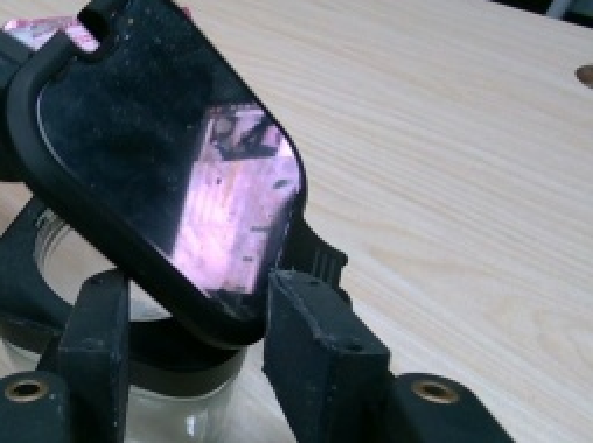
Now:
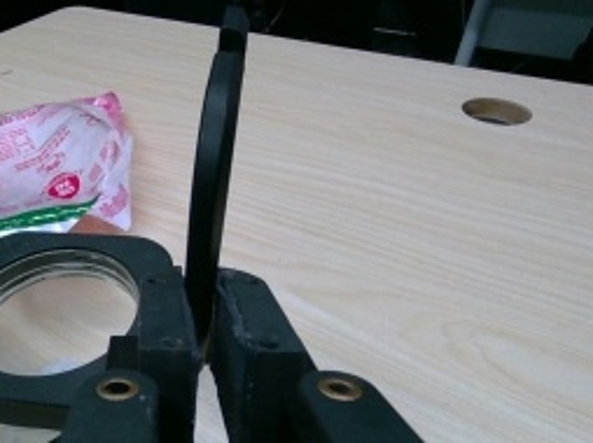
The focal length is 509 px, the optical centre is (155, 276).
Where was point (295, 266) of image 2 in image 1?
[375, 227]
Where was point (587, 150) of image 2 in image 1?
out of view
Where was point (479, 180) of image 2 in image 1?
[588, 158]
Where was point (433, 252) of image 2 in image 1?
[528, 232]
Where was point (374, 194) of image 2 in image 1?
[467, 159]
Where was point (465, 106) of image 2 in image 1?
[579, 71]
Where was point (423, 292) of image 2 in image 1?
[515, 274]
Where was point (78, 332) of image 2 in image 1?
hidden
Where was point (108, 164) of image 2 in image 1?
hidden
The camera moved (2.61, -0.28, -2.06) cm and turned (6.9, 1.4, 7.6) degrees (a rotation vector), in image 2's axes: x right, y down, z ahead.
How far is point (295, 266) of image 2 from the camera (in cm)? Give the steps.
Match in image 1: (375, 227)
Lens distortion: small
Corrected for the turn = (375, 227) rotated by (-6.9, -1.4, -7.6) degrees = (355, 261)
Shift in x = 355 - 295 = 60 px
Pixels from centre = 355 - 155 = 200 px
Depth = (focal length * move right - pixels from centre * move ahead) / shift = (509 * 2.61 - 200 * (-2.06)) / 60 = (1328.49 - (-412)) / 60 = 1740.49 / 60 = 29.0 cm
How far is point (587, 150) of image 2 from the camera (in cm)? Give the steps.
Match in image 1: out of view, so can't triangulate
Depth by eye ~ 35.8 cm
